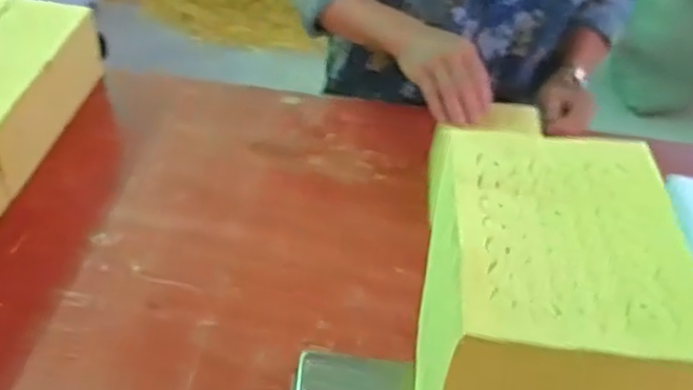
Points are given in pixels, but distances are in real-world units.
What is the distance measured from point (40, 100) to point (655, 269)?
73.9 cm

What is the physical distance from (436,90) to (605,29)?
40.8 cm

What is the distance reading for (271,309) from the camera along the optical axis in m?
0.716

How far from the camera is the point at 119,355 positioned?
637 mm

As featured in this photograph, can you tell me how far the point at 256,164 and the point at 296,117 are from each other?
0.119 m

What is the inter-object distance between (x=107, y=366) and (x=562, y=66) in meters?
0.819

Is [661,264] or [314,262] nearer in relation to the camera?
[661,264]

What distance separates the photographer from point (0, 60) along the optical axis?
81.4 cm

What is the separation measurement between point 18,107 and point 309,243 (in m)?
0.399

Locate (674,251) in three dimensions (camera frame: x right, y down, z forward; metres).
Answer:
(0.165, 0.030, 0.352)

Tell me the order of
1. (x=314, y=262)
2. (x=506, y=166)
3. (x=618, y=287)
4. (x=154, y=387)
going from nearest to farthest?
1. (x=618, y=287)
2. (x=506, y=166)
3. (x=154, y=387)
4. (x=314, y=262)

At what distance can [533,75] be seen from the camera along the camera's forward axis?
1.064m

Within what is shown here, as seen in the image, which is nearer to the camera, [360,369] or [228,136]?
[360,369]

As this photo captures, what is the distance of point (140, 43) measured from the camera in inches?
100.72

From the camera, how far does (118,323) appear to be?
26.26 inches

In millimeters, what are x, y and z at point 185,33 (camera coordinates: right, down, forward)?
(-685, -677, 2657)

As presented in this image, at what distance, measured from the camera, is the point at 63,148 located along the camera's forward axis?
863 mm

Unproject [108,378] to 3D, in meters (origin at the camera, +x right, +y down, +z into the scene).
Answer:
(-0.239, 0.184, 0.616)

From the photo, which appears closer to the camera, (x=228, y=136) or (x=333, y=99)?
(x=228, y=136)

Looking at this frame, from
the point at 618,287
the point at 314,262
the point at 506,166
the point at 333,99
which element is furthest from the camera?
the point at 333,99

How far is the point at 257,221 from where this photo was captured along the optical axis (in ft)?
2.708

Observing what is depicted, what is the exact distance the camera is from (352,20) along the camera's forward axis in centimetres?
90.4

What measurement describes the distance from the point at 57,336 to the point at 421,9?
2.224 ft
